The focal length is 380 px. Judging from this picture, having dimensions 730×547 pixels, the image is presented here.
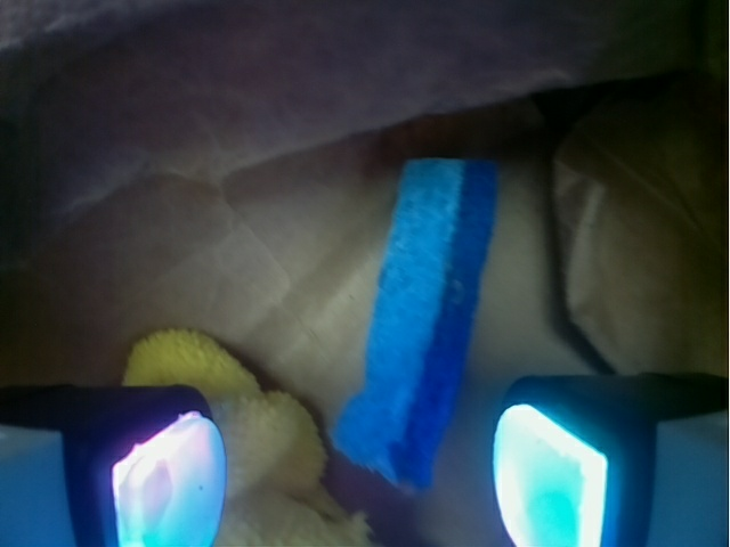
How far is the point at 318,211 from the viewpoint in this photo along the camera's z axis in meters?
0.10

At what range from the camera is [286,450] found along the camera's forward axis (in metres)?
0.08

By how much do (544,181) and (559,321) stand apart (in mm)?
38

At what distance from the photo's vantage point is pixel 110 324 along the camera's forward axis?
7.8cm

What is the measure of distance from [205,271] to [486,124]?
0.276 feet

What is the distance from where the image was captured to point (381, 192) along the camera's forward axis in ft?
0.33

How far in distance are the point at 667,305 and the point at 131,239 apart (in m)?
0.13

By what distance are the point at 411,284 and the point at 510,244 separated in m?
0.04

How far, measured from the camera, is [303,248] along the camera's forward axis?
0.10 metres

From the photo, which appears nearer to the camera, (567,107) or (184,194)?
(184,194)

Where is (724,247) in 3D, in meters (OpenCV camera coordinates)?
(0.103, -0.009, 0.092)

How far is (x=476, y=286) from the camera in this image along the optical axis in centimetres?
7.6

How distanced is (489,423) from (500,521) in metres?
0.02

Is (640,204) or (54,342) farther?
(640,204)

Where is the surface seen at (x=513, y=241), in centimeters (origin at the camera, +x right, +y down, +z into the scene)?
(4.5, -1.0, 9.9)

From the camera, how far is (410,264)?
7.8 centimetres

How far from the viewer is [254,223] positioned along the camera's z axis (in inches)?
3.59

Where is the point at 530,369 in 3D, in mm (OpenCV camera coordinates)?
(46, 23, 93)

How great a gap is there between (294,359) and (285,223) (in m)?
0.04

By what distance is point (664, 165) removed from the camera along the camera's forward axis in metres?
0.09

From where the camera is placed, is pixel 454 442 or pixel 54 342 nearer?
pixel 54 342
